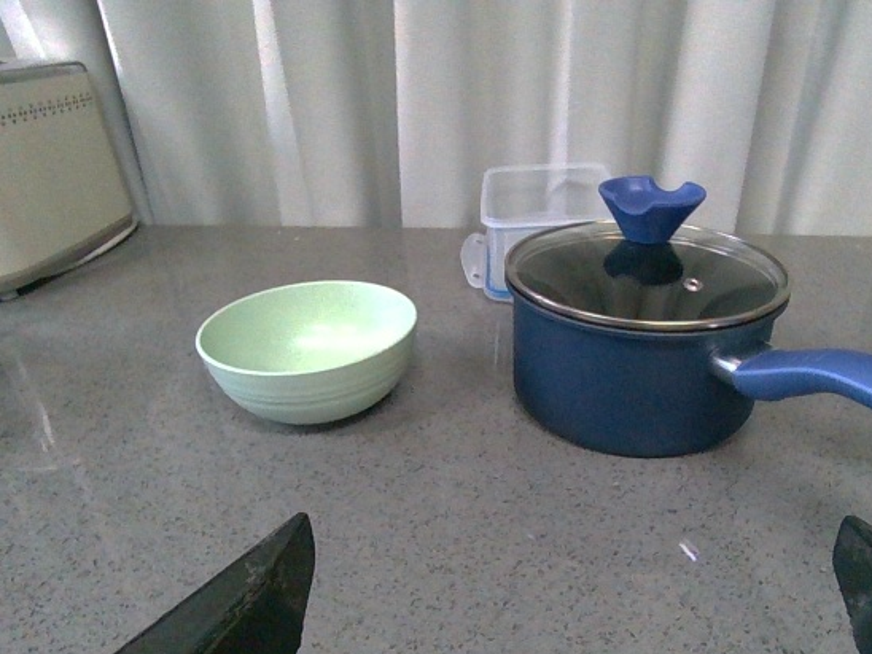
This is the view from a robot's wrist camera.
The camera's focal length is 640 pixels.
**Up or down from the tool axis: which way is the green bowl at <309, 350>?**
down

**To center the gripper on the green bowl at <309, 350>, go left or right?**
left

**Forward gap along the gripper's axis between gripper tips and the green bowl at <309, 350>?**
13 inches

